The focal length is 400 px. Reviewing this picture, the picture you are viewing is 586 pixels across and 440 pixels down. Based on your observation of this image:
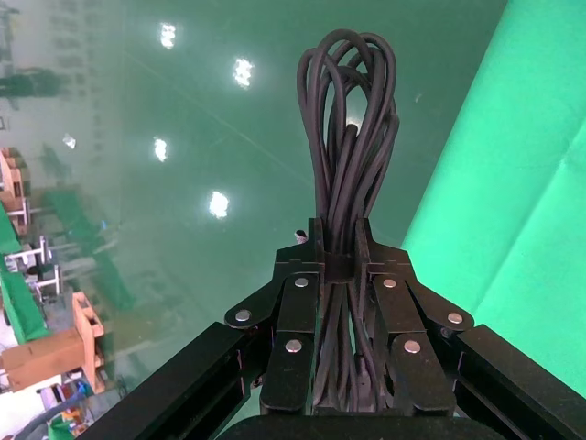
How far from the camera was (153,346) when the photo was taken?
1336 millimetres

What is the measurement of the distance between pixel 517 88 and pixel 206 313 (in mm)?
830

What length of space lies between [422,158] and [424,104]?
62 millimetres

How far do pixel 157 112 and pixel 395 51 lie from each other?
0.64 m

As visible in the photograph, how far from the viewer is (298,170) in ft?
2.08

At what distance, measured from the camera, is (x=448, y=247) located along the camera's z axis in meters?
0.47

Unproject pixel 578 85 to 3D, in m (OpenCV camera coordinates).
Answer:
(0.258, -0.122, 0.344)

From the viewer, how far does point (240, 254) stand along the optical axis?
817mm

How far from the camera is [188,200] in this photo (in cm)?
92.3

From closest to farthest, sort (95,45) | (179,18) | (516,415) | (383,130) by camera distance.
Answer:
(516,415)
(383,130)
(179,18)
(95,45)

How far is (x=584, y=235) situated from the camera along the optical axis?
365 mm

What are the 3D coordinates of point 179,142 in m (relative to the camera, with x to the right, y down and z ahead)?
(-0.249, -0.170, 0.893)

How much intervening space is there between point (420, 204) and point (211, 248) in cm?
53.6

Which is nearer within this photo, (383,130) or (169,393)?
(169,393)

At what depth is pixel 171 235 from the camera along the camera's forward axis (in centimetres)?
103.0

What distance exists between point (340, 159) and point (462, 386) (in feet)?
0.29

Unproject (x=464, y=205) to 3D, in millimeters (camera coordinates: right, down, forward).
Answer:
(197, -16, 445)

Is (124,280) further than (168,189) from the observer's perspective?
Yes

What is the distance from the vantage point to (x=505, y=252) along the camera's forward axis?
1.388 feet

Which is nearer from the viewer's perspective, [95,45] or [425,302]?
[425,302]

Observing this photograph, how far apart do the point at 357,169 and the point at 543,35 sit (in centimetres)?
32.7

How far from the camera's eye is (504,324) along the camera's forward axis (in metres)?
0.44

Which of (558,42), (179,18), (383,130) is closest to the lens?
(383,130)
